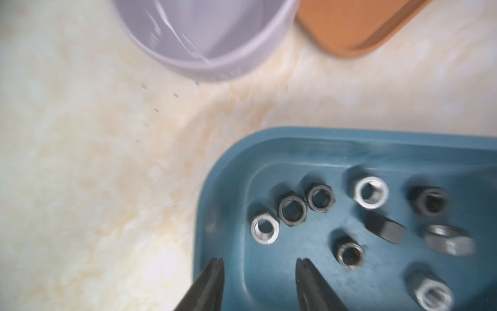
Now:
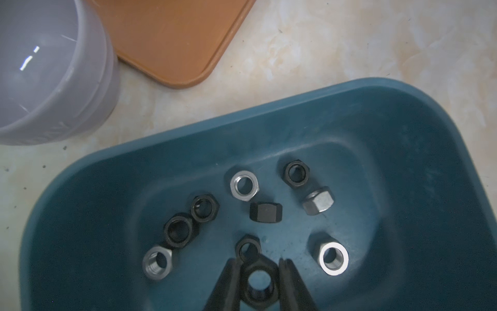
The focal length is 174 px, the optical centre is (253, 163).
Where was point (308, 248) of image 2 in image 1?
[403, 273]
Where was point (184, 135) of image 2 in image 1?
[388, 137]
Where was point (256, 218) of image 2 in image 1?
[378, 232]
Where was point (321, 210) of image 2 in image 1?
[450, 252]
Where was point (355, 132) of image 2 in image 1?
out of view
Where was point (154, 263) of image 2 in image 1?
[256, 226]
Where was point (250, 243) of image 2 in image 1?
[354, 248]
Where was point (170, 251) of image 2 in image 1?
[277, 224]
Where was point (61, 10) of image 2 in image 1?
out of view
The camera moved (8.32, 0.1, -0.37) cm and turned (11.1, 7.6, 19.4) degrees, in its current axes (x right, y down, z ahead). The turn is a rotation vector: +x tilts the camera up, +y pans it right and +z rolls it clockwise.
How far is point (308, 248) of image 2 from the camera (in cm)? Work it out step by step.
In image 1: (403, 273)
Lens distortion: small, but non-square pixels can throw off triangulation
Depth by eye ≈ 14.6 cm
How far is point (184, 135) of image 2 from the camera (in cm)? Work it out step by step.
In image 1: (388, 137)
Lens distortion: small
With the camera's turn undone = (388, 137) rotated by (-11.1, -7.6, -19.4) degrees = (343, 136)
Parallax in x = 343 − 184 = 159 px
Pixels from centre = 343 − 253 = 90 px
Depth = (focal length × move right − pixels from centre × move ahead) ÷ parallax = (174 × 8.32 − 90 × (-0.37)) ÷ 159 = (1447.68 − (-33.3)) ÷ 159 = 1480.98 ÷ 159 = 9.3 cm
